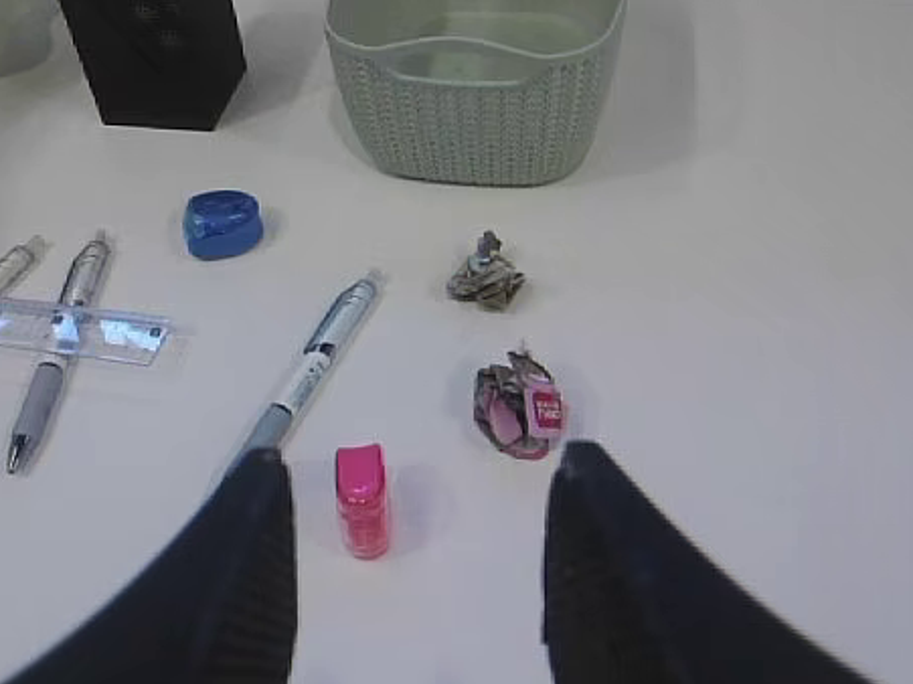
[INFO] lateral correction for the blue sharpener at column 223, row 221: Left.
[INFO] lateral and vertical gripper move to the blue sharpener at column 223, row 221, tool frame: 9.0 centimeters to the left / 11.7 centimeters down.
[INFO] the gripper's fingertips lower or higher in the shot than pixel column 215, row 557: Higher.
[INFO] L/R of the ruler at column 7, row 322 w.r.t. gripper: Left.
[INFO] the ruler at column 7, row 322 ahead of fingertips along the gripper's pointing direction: 34.0 centimeters.
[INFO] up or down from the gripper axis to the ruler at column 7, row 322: Down.
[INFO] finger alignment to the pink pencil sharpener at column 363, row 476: 1.5 centimeters to the left / 15.4 centimeters down.
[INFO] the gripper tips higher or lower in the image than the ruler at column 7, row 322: Lower.
